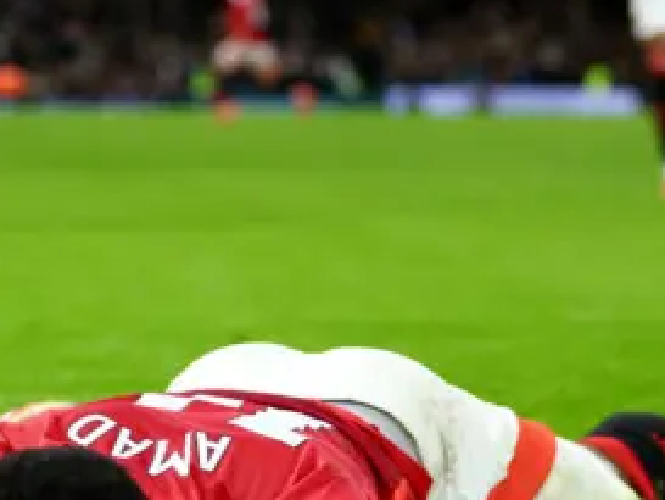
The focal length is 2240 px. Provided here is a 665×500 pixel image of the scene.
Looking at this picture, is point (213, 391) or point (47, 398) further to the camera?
point (47, 398)

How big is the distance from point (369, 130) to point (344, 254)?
16.3 meters

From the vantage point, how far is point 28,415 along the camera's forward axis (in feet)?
12.3

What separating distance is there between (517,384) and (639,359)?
2.25ft

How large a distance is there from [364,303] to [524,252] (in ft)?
7.50

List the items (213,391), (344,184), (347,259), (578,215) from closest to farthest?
(213,391), (347,259), (578,215), (344,184)

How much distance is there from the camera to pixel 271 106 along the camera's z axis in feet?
122

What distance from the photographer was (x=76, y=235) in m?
11.8

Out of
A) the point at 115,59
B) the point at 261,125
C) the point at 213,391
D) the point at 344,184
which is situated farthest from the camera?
the point at 115,59

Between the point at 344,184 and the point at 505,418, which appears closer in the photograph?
the point at 505,418

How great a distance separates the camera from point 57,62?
3848cm

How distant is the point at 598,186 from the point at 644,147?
6.72m

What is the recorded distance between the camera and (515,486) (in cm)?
414

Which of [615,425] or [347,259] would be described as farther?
[347,259]

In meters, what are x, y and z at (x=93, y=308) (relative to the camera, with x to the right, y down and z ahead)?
(-0.89, 0.22, 8.35)

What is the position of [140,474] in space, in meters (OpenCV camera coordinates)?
(-0.29, 0.33, 3.31)

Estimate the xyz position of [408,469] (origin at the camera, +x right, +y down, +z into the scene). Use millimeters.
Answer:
(129, 374, 3814)

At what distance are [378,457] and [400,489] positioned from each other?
6 cm

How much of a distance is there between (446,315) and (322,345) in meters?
0.92

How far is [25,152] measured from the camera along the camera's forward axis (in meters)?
21.3

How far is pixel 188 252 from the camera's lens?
1071cm

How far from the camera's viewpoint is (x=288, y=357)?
4070 millimetres

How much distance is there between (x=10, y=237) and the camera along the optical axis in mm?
11593
